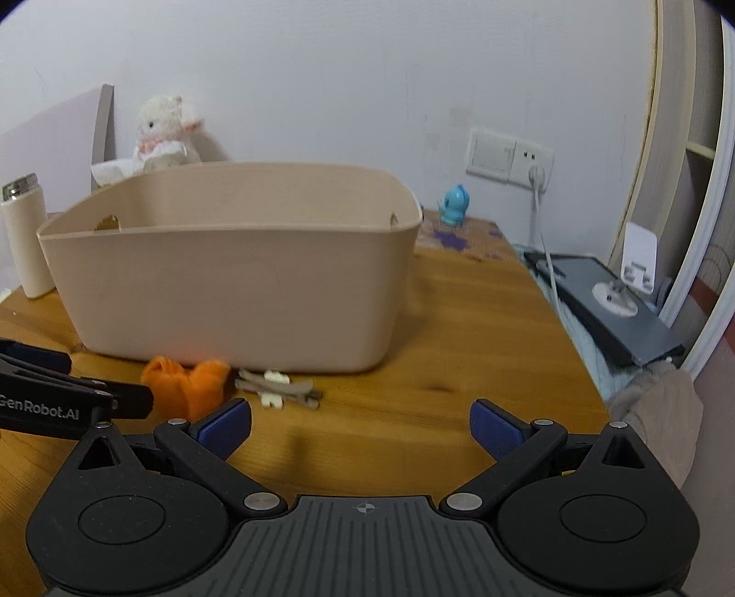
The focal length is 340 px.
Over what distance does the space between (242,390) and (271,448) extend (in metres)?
0.054

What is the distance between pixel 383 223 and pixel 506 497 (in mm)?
311

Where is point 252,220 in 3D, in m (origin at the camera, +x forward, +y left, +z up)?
(0.365, 0.129, 0.116)

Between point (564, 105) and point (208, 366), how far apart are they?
726 millimetres

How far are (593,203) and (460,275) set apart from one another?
45.8cm

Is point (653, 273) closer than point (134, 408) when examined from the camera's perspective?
No

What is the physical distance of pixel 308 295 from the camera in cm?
20.1

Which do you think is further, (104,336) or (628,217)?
(628,217)

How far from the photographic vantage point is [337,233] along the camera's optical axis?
0.579ft

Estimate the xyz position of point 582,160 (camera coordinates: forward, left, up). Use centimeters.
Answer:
(54.5, -44.6, 33.4)

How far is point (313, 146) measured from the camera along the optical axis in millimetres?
595

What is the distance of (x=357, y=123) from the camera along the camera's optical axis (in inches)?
22.21

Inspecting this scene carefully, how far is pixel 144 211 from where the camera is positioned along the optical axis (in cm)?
32.7

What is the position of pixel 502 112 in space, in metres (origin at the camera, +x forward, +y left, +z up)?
(0.522, -0.257, 0.395)

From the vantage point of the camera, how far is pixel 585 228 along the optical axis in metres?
0.631

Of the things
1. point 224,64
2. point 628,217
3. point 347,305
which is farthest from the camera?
point 628,217

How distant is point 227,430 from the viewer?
0.107 meters

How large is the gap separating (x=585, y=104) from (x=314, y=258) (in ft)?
2.228

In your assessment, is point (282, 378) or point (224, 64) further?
point (224, 64)

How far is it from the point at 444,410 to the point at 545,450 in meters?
0.171

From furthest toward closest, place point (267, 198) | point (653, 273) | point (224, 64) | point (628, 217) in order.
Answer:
point (628, 217) > point (224, 64) > point (653, 273) > point (267, 198)

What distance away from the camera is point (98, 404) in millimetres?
110

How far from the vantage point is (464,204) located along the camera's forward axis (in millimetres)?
557
